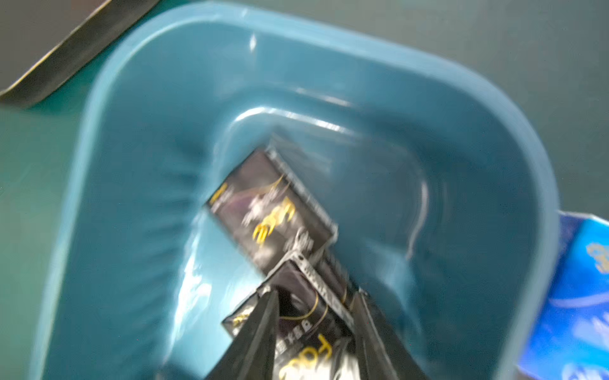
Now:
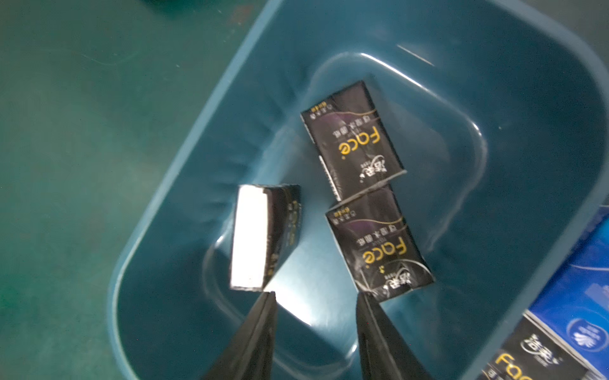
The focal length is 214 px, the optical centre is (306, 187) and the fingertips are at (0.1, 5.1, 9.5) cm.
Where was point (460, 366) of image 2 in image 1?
out of view
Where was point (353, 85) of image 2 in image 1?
[252, 154]
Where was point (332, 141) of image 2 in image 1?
[244, 231]
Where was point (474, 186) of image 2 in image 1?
[424, 224]
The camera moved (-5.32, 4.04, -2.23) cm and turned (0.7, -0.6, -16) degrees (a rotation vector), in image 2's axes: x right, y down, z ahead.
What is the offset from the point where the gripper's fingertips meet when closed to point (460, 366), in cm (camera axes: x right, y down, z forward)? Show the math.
Same point in image 1: out of view, so can't triangulate
Estimated depth ≈ 10.1 cm
Right of the camera ≈ 7.2 cm
Down from the camera ≈ 8.0 cm
From the fingertips = (right, down, depth) - fingertips = (7.2, 8.0, 10.1) - (0.1, 5.1, 9.5) = (7.1, 2.9, 0.6) cm
Would the fingertips close on that exact spot? no
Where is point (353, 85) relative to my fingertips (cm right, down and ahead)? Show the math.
Same point in image 1: (252, 154)
Lens distortion: small
Corrected for the turn = (252, 154) rotated by (-0.7, 0.6, 16) degrees = (265, 143)
Disparity in x = 265 - 353 = -88 px
Pixels from centre = 265 - 306 = -41 px
Depth = (focal length × move right - pixels from centre × move ahead) / disparity = (214 × (-5.32) - (-41) × (-2.23)) / (-88) = (-1138.48 - 91.43) / (-88) = -1229.91 / (-88) = 14.0 cm
Right of the camera ≈ 3.0 cm
Down from the camera ≈ -6.2 cm
From the fingertips = (right, down, depth) - fingertips = (3.0, -6.2, 14.0) - (0.1, 5.1, 9.5) = (2.9, -11.3, 4.5) cm
Would the fingertips close on that exact spot? no
